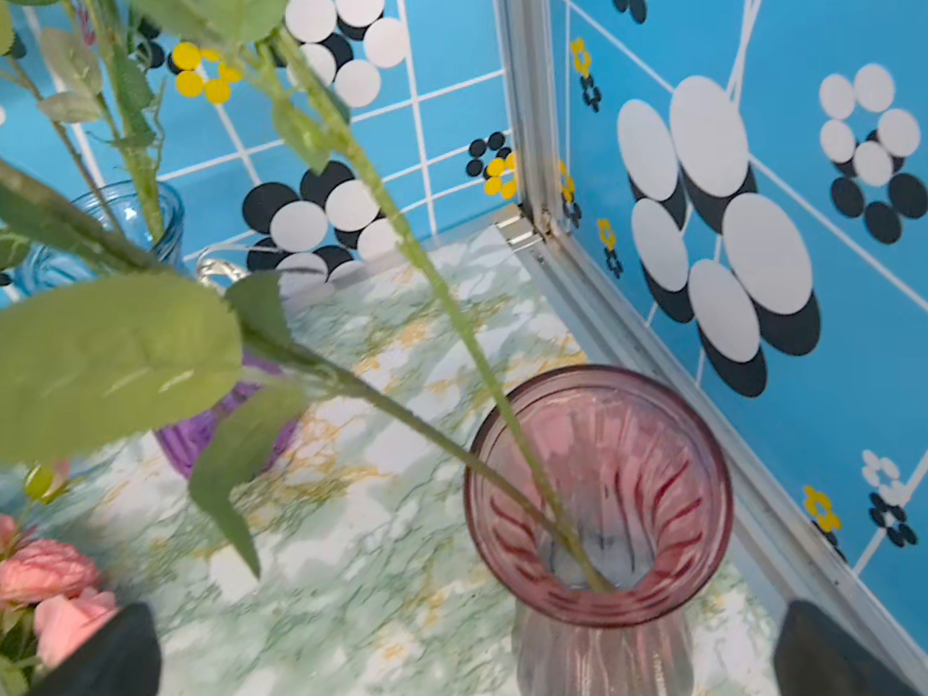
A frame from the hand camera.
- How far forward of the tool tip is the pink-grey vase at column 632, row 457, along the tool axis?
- 146mm
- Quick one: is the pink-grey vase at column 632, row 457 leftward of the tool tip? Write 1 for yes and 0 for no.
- 0
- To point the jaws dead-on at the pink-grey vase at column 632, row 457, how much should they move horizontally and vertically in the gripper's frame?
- right: 75mm; down: 95mm
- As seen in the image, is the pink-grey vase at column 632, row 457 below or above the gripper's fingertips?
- above
